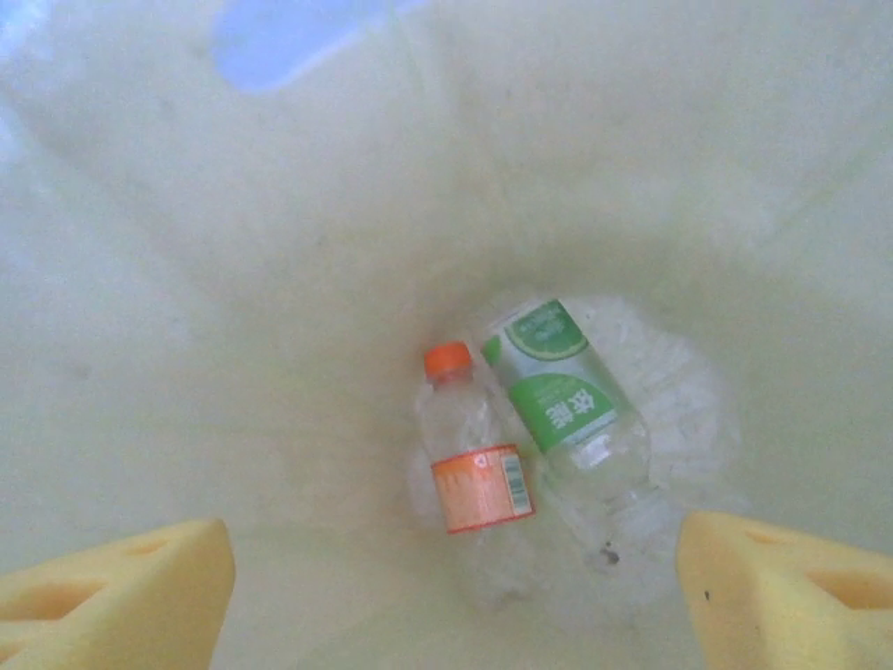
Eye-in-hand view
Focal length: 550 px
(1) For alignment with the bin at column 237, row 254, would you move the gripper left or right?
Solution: Left
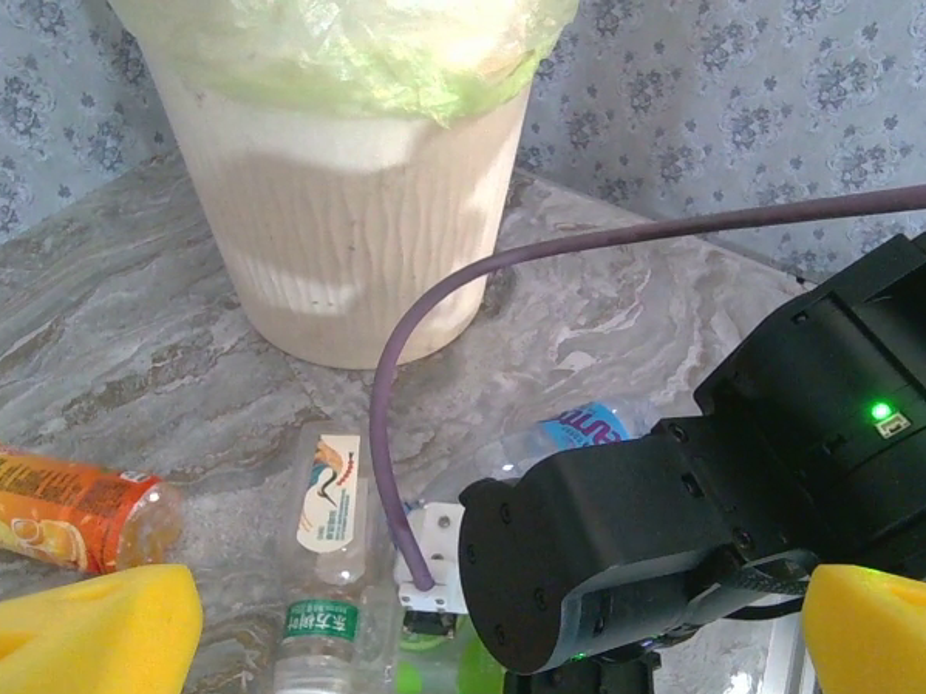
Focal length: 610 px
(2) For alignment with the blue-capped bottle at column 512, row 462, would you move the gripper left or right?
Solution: Right
